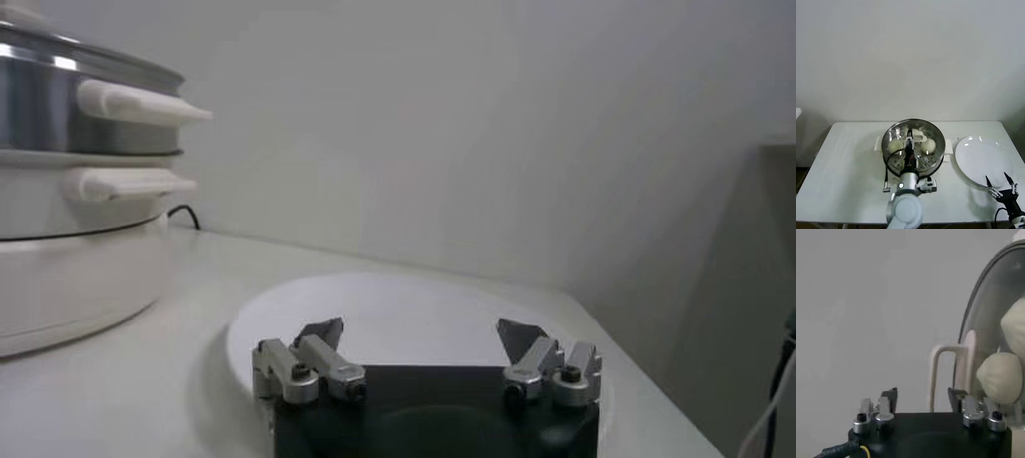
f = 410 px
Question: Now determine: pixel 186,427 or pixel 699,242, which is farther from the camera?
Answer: pixel 699,242

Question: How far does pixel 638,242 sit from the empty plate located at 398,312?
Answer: 426 mm

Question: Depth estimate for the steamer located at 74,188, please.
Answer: 266 mm

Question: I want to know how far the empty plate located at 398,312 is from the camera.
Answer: 454 mm

